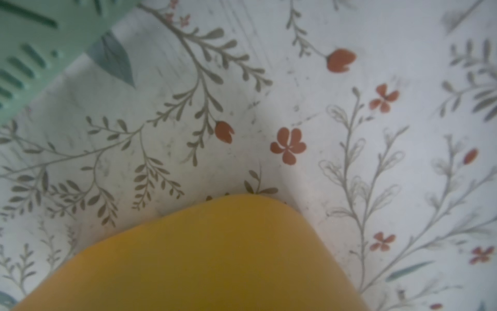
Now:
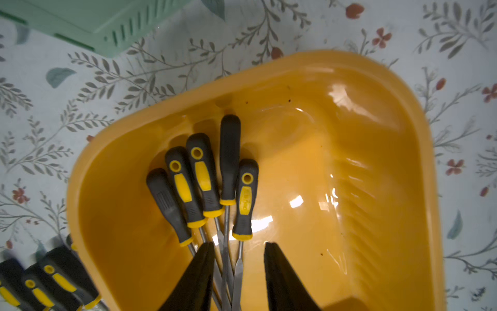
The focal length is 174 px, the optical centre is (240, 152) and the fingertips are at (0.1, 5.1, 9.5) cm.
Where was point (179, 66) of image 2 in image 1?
[79, 155]
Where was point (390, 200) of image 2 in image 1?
out of view
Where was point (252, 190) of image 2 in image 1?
out of view
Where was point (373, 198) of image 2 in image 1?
out of view
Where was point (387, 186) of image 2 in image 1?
out of view
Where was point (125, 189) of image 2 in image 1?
out of view
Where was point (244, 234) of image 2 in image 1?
out of view
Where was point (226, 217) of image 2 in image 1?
out of view
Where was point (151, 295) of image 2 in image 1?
out of view
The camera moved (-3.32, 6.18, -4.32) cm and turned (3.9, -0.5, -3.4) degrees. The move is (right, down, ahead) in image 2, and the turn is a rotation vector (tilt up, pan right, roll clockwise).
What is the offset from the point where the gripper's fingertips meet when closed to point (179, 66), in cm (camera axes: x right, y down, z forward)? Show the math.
Same point in image 1: (79, 155)
Lens distortion: small
Corrected for the turn = (79, 155) rotated by (-3.9, 0.5, 3.4) degrees = (81, 157)
Parallax in x = 81 - 179 = -98 px
Pixels from centre = 81 - 240 = -159 px
Depth = (focal length * move right - pixels from centre * move ahead) / parallax = (174 * (-3.32) - (-159) * (-4.32)) / (-98) = (-577.68 - 686.88) / (-98) = -1264.56 / (-98) = 12.9 cm
Right of the camera: about -4.5 cm
Down from the camera: about -5.9 cm
Offset = (right, down, depth) - fingertips = (-4.5, -5.9, 12.9) - (0.1, 5.1, 9.5) = (-4.6, -11.0, 3.4) cm
Would closing now pinch that exact spot? no
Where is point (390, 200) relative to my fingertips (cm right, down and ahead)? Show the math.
Same point in image 1: out of view, so can't triangulate
Estimated depth: about 9.7 cm
Right of the camera: about 8.4 cm
Down from the camera: about 2.5 cm
Offset = (right, down, depth) - fingertips = (8.4, 2.5, 9.7) - (0.1, 5.1, 9.5) = (8.3, -2.6, 0.2) cm
Would closing now pinch that exact spot? no
